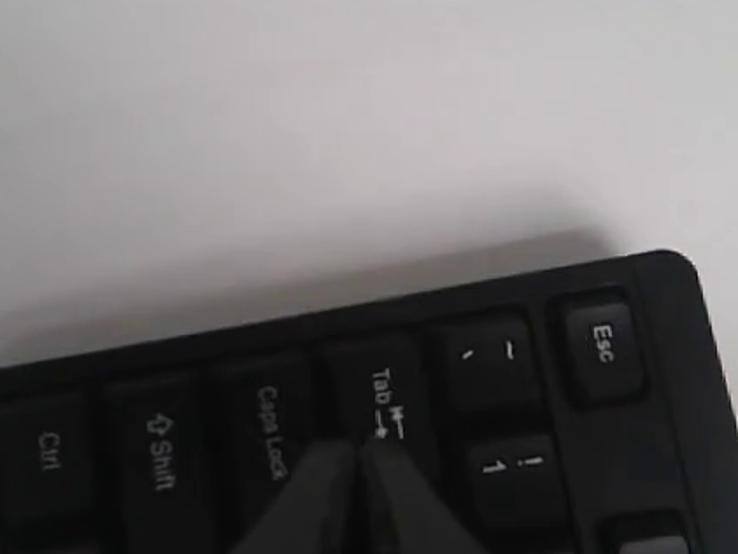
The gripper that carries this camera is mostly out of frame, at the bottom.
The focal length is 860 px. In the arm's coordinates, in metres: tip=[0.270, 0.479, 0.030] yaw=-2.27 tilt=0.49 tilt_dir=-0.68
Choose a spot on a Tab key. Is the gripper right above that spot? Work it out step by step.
Tab key: pixel (384, 393)
Going straight down, the gripper lands at: (350, 512)
Offset right in the picture ≈ 0.005 m
Offset up in the picture ≈ 0.022 m
Picture right, in the arm's axes = (cos(yaw), sin(yaw)) = (cos(-2.27), sin(-2.27)) = (-0.644, -0.765)
Picture up, in the arm's axes = (-sin(yaw), cos(yaw)) = (0.765, -0.644)
Move = offset right * picture right + offset up * picture up = 0.005 * (-0.644, -0.765) + 0.022 * (0.765, -0.644) = (0.014, -0.018) m
Goal = tip + move = (0.270, 0.479) + (0.014, -0.018) = (0.284, 0.461) m
Distance to move = sqrt(0.014^2 + (-0.018)^2) = 0.023 m
Lined up (within 0.02 m)? 0.023 >= 0.02, so no
